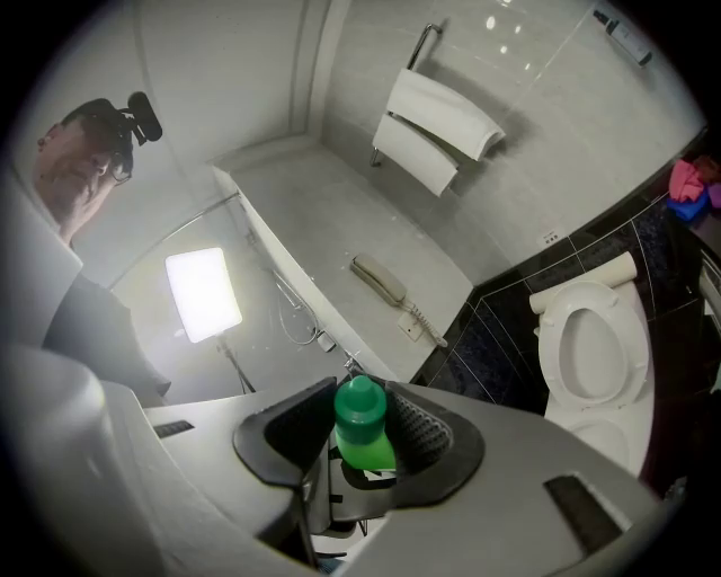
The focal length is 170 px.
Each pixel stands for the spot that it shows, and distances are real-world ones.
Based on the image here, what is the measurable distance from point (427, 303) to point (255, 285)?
1.037m

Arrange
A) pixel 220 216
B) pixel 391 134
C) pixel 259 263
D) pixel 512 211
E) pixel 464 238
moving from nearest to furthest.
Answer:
pixel 512 211, pixel 391 134, pixel 464 238, pixel 220 216, pixel 259 263

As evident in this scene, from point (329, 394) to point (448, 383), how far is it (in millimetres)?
631

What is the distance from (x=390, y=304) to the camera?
0.588m

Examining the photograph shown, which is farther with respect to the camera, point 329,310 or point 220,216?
point 220,216

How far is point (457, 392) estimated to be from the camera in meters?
0.541

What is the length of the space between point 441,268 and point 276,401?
2.558 ft

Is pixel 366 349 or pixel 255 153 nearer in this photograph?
pixel 366 349

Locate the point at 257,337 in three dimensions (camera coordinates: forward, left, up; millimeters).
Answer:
(916, 632, -274)

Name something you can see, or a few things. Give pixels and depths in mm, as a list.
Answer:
- cap (361,404): 77 mm

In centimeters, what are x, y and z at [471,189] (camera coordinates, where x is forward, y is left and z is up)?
(50.6, -39.9, 37.4)

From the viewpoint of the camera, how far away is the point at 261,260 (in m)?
1.082

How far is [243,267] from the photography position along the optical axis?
1033mm

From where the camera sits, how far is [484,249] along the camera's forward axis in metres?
0.604

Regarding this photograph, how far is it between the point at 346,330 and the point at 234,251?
1.055 metres

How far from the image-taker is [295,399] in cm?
6.9

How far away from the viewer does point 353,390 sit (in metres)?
0.081

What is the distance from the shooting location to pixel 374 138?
1.818ft
